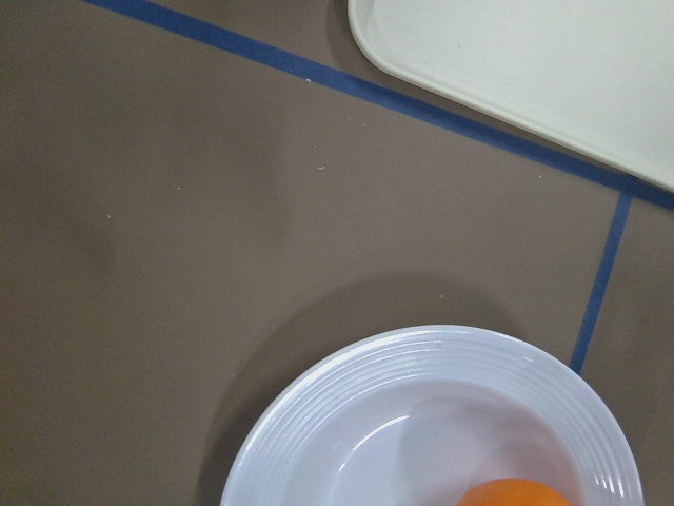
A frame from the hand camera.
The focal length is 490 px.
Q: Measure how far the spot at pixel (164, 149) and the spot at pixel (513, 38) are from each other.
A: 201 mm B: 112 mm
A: A
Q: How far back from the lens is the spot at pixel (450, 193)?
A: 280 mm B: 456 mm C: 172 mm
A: A
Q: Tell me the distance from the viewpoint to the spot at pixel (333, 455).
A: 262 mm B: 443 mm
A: A
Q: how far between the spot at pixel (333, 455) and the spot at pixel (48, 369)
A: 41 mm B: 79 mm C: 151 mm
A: C
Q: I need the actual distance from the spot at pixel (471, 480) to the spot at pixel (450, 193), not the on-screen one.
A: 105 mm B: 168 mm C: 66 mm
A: B
